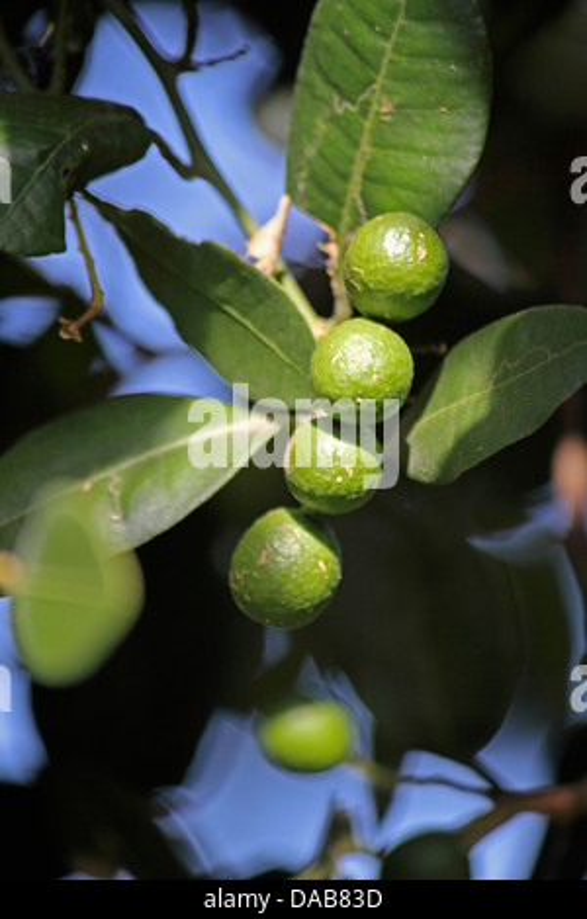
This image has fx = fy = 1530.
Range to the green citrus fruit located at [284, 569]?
13.7 in
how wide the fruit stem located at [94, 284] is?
0.1 in
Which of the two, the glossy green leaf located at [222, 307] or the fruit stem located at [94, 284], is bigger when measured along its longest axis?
the glossy green leaf
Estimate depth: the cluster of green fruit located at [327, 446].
13.6 in
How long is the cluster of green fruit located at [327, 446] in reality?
3.8 in
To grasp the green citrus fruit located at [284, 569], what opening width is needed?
1.0 in
